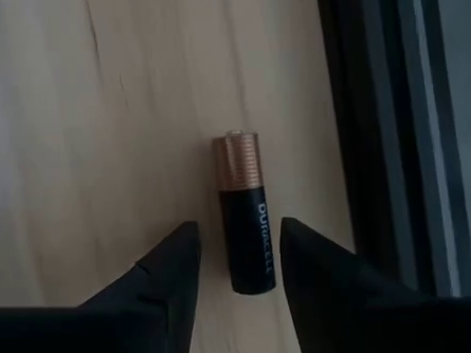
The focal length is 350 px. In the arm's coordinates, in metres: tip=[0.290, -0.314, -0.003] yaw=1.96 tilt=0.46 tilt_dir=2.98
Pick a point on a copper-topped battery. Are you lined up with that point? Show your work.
Copper-topped battery: at (236, 146)
Spot straight below the gripper: (232, 233)
Error right in the image ~ -0.002 m
Error up in the image ~ 0.027 m
Image right, in the arm's axes = (cos(yaw), sin(yaw)) = (cos(1.96), sin(1.96)) = (-0.379, 0.925)
Image up, in the arm's axes = (-sin(yaw), cos(yaw)) = (-0.925, -0.379)
Move = error right * image right + error up * image up = -0.002 * (-0.379, 0.925) + 0.027 * (-0.925, -0.379) = (-0.024, -0.012) m
Goal = tip + move = (0.290, -0.314) + (-0.024, -0.012) = (0.266, -0.326) m
Length of the move = sqrt((-0.024)**2 + (-0.012)**2) = 0.027 m
Lined up (within 0.02 m)? 0.027 >= 0.02, so no
